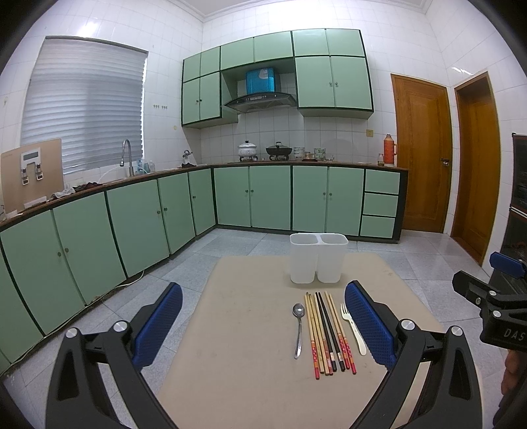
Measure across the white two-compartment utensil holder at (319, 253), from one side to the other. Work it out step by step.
Actual size ≈ 12.7 cm
Edge pixels: (318, 233), (318, 279)
Size in pixels = 279 - 233 = 46 px
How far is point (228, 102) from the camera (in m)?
2.01
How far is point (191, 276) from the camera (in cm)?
146.1
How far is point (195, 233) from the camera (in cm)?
208.9
